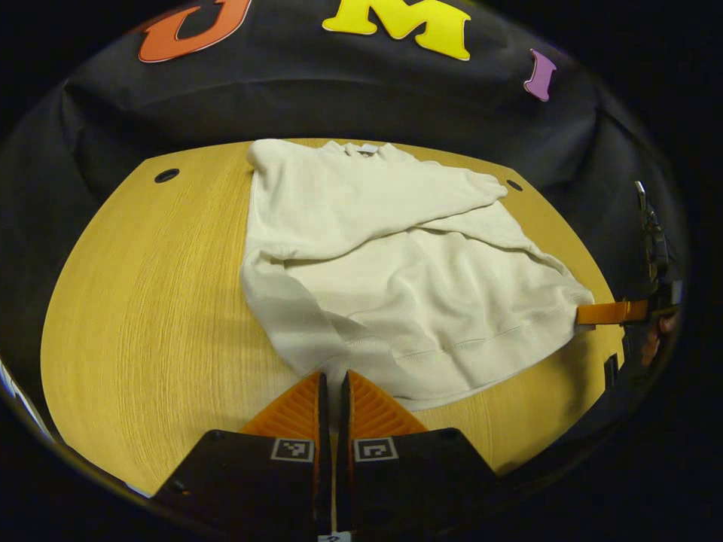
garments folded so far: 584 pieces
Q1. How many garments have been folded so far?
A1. 584 pieces have been folded so far.

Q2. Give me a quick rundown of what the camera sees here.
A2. A pale long-sleeved top is spread on a light wood-look table, with black fabric behind it carrying colourful letters. Orange-fingered gripper jaws point in from the bottom, and another orange gripper is at the garment's right edge.

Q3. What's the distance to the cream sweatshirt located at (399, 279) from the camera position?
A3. 20 centimeters

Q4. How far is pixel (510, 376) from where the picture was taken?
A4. 16 centimeters

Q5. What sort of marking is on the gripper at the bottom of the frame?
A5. It has square black-and-white fiducial-style markers, one on each side.

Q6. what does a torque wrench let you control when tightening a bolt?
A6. The amount of torque applied

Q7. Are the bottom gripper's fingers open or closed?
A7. Nearly closed

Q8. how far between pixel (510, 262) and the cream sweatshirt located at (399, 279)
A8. 16 centimeters

